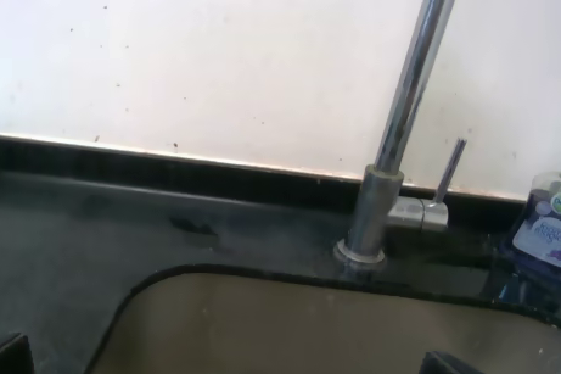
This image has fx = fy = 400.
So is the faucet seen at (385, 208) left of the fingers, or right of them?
right
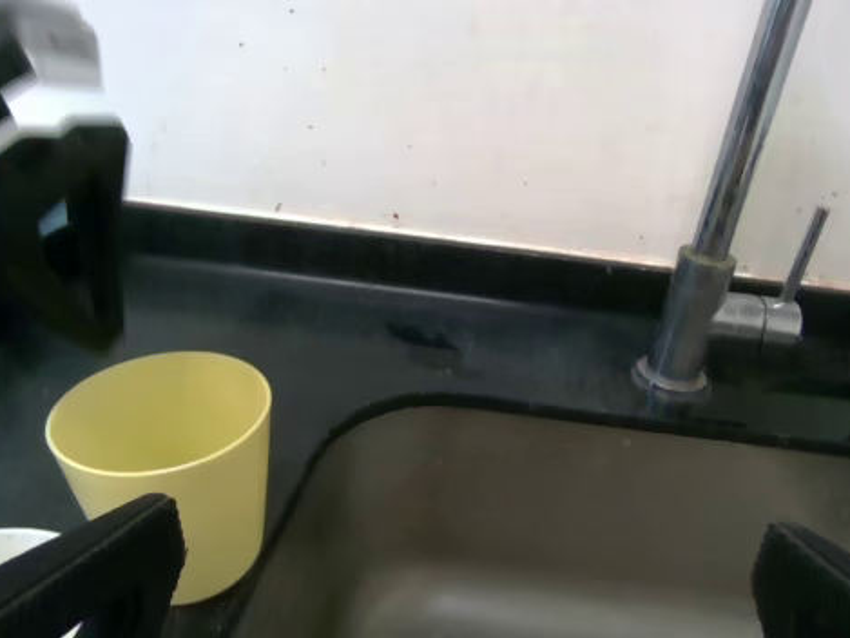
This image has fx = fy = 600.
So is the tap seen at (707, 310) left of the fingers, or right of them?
right
